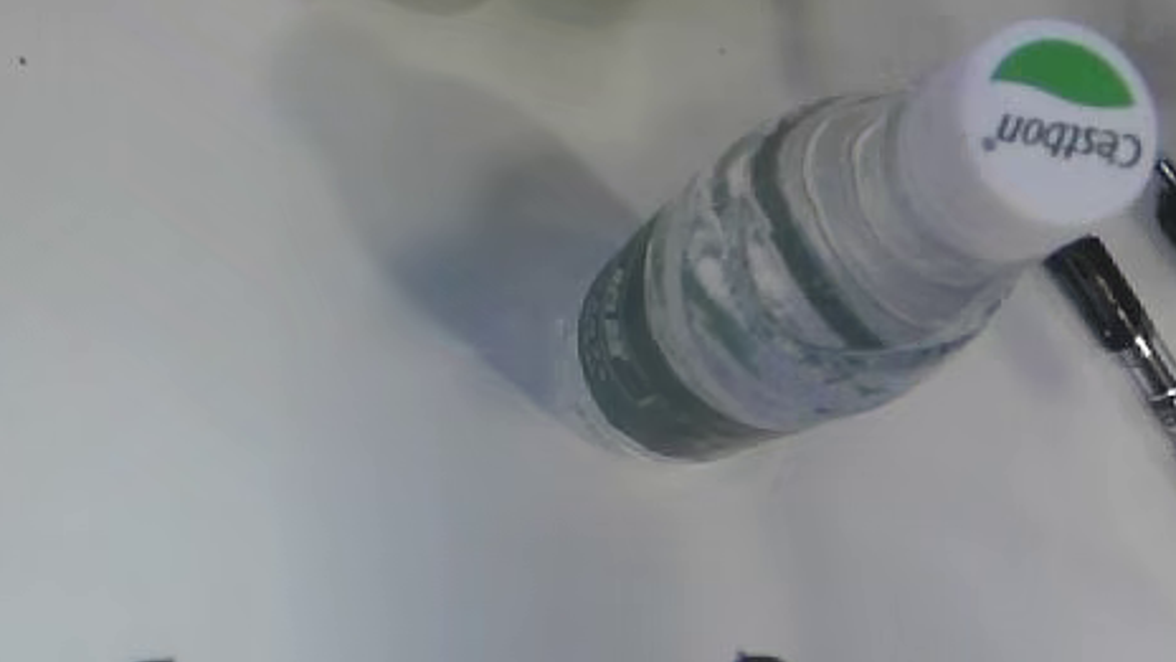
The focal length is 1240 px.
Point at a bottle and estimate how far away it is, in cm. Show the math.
Location: (865, 232)
Edges: (765, 127), (949, 356)
Size in the image = √((949 - 765)² + (356 - 127)²) = 294 px
Physical size ≈ 5.1 cm
Distance from the camera = focal length × physical size / size in the image = 1240 × 5.1 / 294 = 21.5 cm
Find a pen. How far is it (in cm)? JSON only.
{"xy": [1083, 265], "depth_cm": 35.9}
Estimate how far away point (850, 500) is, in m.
0.341
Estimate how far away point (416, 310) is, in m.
0.328
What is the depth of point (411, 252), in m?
0.330
